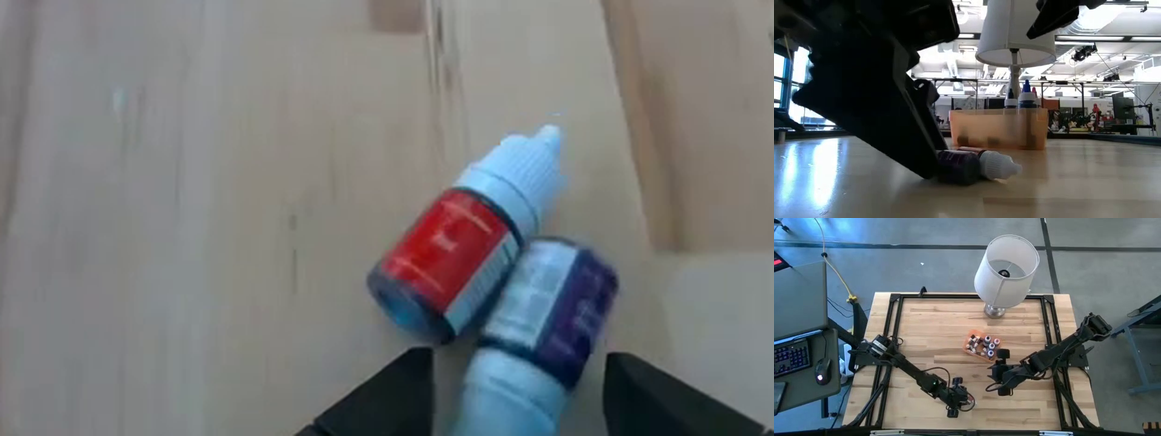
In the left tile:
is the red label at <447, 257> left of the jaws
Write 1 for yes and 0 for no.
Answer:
1
